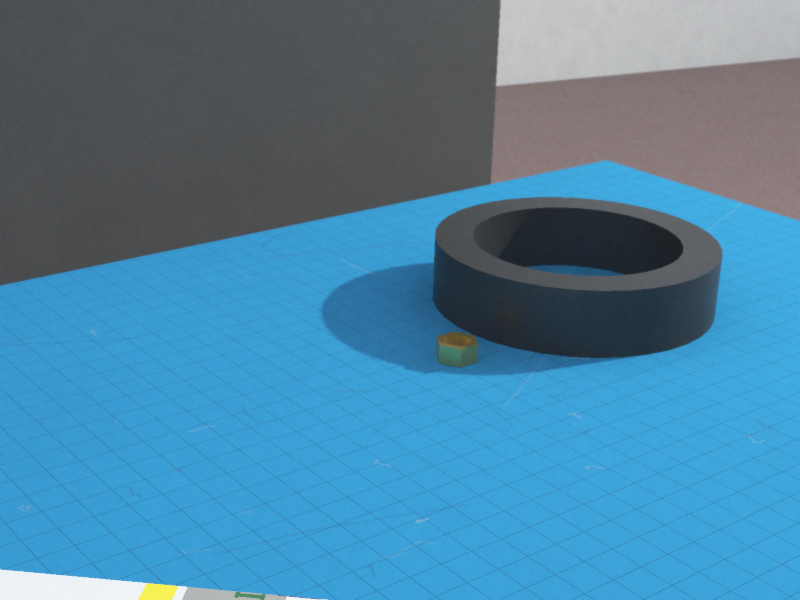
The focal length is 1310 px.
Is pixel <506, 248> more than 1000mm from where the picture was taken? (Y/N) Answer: N
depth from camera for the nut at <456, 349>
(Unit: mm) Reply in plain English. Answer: I'd say 424mm.
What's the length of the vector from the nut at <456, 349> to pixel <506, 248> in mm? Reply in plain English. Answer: Just about 95mm.
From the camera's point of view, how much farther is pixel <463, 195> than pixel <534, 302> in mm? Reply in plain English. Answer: Looks like 171mm.
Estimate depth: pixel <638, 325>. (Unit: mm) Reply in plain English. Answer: The depth is 435mm.
